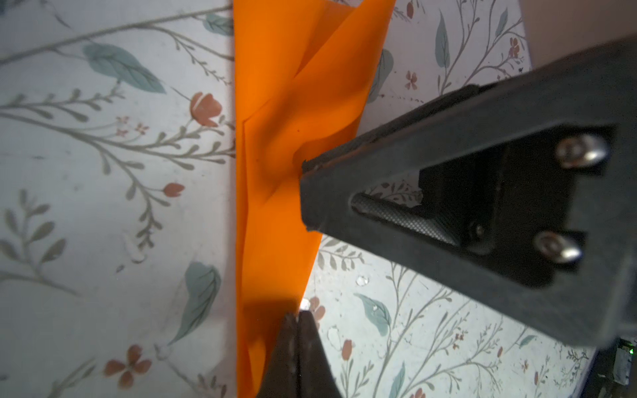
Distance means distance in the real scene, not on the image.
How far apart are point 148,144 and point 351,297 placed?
108 millimetres

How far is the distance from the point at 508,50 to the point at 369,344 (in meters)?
0.227

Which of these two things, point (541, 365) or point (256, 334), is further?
point (541, 365)

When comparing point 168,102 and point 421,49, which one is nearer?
point 168,102

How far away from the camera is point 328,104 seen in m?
0.102

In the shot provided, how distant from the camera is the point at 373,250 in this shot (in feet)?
0.217

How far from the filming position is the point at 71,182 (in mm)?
69

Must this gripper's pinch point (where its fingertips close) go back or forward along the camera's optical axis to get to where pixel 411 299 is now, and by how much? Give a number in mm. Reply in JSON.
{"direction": "forward", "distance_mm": 37}

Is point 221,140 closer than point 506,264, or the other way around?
point 506,264

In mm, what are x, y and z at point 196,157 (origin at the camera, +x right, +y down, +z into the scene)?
(-39, -14, 84)

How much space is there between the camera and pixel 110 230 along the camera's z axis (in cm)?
7.4

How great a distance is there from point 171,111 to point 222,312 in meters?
0.074

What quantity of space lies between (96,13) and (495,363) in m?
0.292

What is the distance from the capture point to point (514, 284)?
5.6 centimetres

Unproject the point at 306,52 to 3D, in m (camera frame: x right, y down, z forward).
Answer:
(0.003, -0.060, 0.099)

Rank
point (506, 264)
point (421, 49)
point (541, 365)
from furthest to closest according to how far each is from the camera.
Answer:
point (541, 365), point (421, 49), point (506, 264)

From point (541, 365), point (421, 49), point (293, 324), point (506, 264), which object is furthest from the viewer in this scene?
point (541, 365)

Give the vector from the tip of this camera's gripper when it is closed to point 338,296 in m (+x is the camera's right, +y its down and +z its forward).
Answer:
(0.020, -0.005, 0.016)

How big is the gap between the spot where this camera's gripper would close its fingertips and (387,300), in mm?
57

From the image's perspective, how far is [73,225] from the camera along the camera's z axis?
0.070 m

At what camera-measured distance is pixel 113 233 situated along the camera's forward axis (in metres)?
0.074

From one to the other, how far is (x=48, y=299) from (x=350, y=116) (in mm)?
127

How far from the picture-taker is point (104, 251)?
73 millimetres

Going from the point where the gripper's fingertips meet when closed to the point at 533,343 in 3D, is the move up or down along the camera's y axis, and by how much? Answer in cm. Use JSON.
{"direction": "down", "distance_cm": 6.8}

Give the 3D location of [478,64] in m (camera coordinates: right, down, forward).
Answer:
(0.128, -0.088, 0.158)

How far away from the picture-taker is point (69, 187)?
2.73 inches
